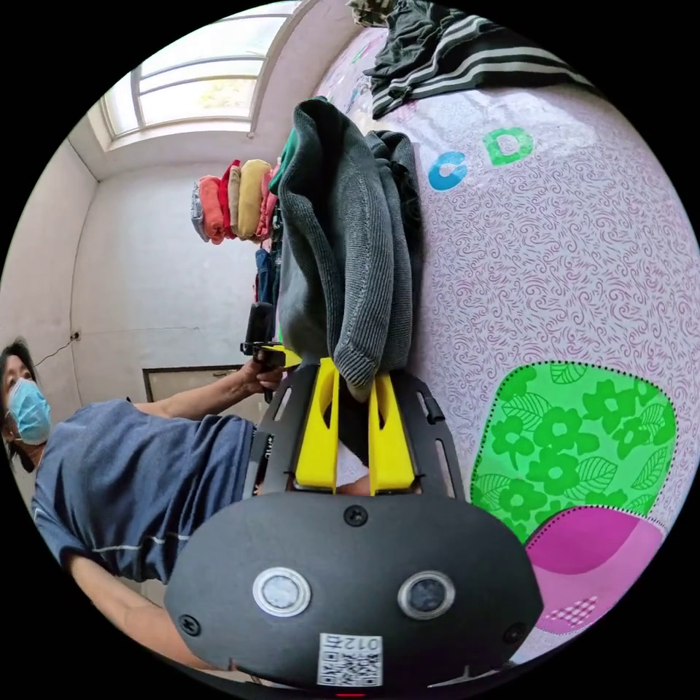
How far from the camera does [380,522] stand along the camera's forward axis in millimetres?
42

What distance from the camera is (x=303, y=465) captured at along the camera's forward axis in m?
0.062

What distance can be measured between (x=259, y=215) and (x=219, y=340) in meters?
1.945

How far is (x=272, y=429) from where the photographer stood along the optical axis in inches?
2.86

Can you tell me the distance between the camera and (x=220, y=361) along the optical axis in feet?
7.866

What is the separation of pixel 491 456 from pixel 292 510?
0.505 ft

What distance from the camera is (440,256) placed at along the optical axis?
171 millimetres

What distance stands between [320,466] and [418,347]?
0.167 m

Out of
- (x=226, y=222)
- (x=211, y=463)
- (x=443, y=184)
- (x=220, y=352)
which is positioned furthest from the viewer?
(x=220, y=352)

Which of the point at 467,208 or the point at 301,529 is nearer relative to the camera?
the point at 301,529

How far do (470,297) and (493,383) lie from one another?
0.071 meters

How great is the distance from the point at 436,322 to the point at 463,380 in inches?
2.36

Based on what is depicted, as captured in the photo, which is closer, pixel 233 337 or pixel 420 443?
pixel 420 443

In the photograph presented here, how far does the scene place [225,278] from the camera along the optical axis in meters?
2.202

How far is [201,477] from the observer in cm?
26.4

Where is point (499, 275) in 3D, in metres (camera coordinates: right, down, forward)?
(0.115, -0.060, 0.123)

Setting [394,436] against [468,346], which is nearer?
[394,436]

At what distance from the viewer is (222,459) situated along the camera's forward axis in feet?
1.008

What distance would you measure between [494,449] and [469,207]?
0.203 m

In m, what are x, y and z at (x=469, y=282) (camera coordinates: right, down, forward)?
(0.102, -0.061, 0.147)

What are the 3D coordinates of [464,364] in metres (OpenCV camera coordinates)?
(0.098, 0.008, 0.156)

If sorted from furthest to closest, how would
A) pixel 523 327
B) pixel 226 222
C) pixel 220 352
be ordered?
pixel 220 352, pixel 226 222, pixel 523 327

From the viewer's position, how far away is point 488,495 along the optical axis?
11.6cm
